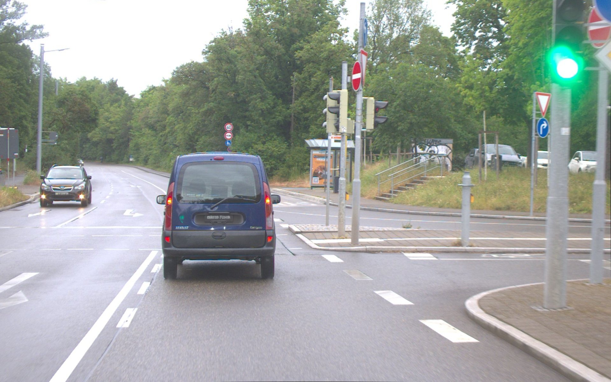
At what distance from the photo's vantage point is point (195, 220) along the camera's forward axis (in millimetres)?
14674

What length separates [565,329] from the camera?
9.81 meters

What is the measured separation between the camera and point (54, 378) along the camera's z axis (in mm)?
8094

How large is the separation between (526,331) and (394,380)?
2349mm

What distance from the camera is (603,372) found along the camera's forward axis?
25.9 feet

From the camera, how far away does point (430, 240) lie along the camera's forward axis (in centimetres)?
2220

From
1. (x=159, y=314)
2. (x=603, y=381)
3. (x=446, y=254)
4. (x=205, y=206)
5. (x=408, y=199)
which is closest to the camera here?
(x=603, y=381)

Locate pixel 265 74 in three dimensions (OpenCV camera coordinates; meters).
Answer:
(-2.63, -7.72, 75.51)

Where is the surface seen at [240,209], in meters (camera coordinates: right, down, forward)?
(-0.85, 0.31, 14.71)

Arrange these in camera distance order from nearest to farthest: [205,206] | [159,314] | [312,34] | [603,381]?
[603,381] → [159,314] → [205,206] → [312,34]

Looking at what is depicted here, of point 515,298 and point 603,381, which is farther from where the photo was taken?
point 515,298

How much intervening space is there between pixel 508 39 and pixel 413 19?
28898mm

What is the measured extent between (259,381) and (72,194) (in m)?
35.2

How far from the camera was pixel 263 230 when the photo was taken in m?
14.7

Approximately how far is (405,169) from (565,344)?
41.5m

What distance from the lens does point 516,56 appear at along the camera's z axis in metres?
49.2

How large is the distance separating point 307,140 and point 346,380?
2734 inches

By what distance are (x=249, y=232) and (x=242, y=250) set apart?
261mm

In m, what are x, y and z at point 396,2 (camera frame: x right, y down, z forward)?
(6.65, -13.17, 78.43)

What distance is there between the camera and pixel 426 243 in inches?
845

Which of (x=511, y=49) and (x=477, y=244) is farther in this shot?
(x=511, y=49)

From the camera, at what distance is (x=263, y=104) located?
261 ft

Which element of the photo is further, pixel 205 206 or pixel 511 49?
pixel 511 49
